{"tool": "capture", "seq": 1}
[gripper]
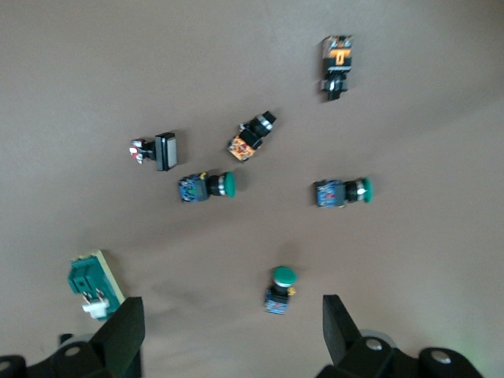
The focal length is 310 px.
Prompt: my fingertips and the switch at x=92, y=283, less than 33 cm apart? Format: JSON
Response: {"answer": false}

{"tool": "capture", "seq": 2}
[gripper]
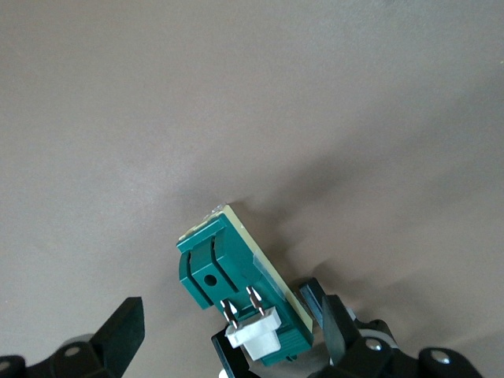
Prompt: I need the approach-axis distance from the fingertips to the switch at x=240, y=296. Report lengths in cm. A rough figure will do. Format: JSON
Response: {"answer_cm": 4}

